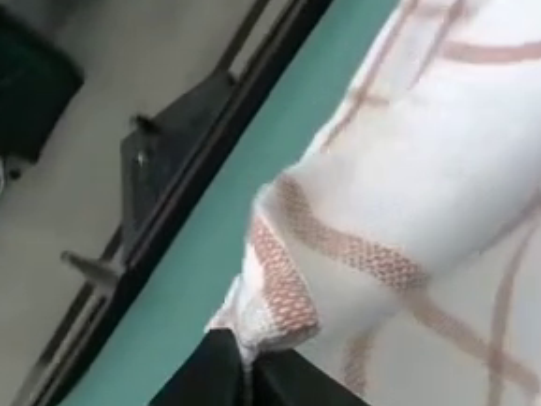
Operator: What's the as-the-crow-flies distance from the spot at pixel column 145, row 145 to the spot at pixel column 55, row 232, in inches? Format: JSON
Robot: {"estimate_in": 60.1}
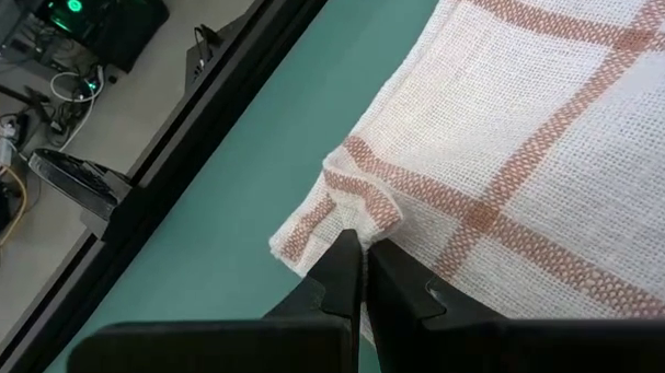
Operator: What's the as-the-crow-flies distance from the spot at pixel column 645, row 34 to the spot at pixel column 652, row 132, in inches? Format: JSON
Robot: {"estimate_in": 1.4}
